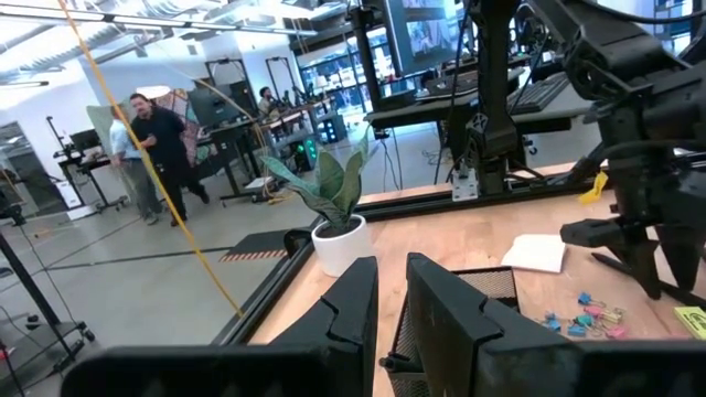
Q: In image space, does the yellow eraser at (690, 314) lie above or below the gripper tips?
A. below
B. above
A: A. below
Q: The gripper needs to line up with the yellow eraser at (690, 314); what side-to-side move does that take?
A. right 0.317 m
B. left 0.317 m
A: A. right 0.317 m
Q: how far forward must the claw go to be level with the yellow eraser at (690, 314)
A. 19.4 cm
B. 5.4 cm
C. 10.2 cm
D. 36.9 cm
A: A. 19.4 cm
